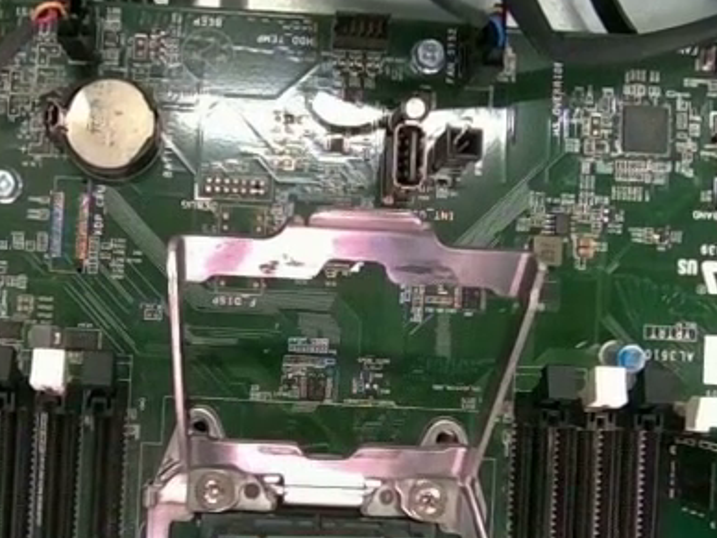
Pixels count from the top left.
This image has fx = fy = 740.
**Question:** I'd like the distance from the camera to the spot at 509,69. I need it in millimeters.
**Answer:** Approximately 178 mm

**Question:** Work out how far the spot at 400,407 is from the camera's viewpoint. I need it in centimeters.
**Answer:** Approximately 16.5 cm

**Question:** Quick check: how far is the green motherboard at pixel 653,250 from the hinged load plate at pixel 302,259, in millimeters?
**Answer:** Approximately 82 mm

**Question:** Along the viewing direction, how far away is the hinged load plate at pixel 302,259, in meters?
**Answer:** Approximately 0.163 m

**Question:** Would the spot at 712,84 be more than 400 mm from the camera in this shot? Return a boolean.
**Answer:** False

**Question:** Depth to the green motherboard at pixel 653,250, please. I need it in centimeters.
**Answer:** Approximately 17.7 cm

